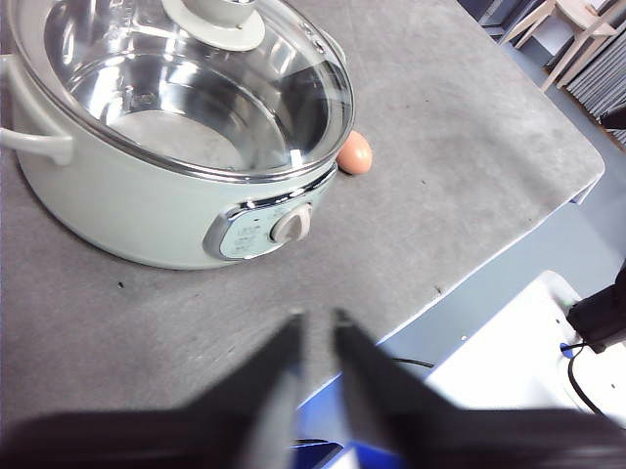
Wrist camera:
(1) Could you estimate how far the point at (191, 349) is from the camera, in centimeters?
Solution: The camera is 33.9 centimeters from the point at (191, 349).
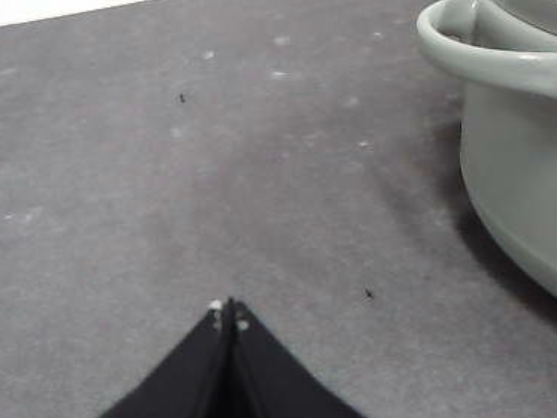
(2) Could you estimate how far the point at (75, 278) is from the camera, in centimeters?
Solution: The camera is 34.0 centimeters from the point at (75, 278).
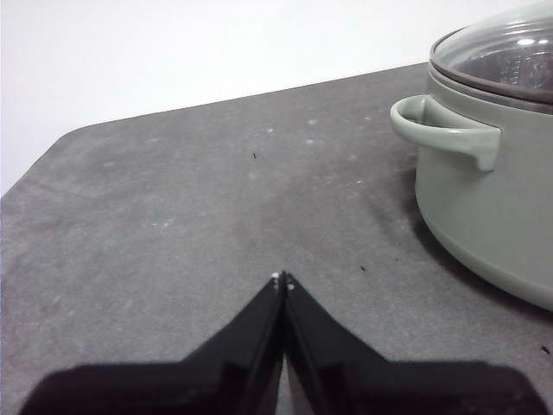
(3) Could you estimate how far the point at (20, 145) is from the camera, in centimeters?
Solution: The camera is 72.1 centimeters from the point at (20, 145).
